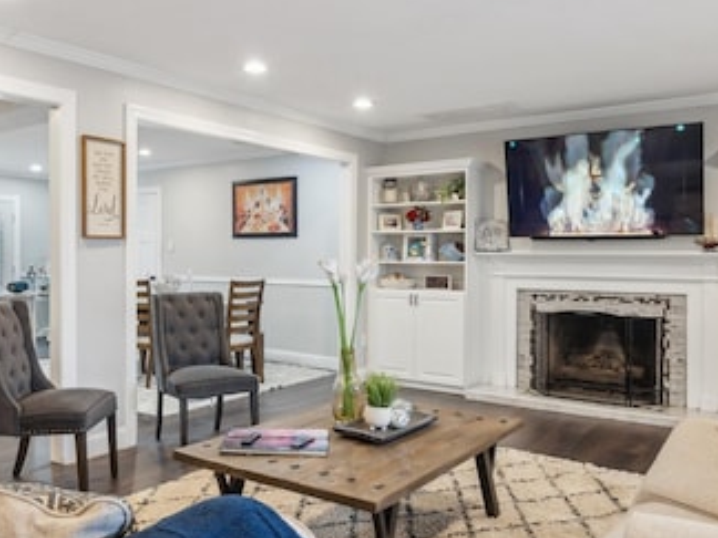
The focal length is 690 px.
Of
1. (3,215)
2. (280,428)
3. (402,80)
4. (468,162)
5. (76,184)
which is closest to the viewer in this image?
(280,428)

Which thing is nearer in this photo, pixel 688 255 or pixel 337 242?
pixel 688 255

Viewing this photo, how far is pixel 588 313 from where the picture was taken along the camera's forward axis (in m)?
5.84

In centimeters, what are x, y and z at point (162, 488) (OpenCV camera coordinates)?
(-101, 112, 357)

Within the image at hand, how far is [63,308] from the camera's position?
12.6ft

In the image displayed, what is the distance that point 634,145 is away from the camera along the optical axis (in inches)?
215

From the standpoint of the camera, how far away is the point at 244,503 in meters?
1.21

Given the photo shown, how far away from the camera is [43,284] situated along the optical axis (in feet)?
30.2

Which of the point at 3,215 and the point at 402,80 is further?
the point at 3,215

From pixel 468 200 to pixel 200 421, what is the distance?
2912mm

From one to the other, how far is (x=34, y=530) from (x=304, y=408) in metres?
4.51

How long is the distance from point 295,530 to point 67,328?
9.96ft

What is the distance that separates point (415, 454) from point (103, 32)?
8.72 ft

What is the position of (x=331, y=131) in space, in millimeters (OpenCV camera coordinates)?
(-259, -1234, 6133)

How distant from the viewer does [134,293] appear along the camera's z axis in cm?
429

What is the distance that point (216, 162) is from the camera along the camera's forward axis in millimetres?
8187

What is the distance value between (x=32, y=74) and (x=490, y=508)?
325cm

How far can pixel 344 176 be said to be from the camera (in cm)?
643

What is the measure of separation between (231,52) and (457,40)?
1300 mm

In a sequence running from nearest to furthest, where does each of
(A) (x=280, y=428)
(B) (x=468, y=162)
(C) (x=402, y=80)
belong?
(A) (x=280, y=428) < (C) (x=402, y=80) < (B) (x=468, y=162)

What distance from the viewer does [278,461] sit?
2651 millimetres

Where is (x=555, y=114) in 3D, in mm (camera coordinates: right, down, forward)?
(1591, -1285, 5791)

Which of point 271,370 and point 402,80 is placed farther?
point 271,370
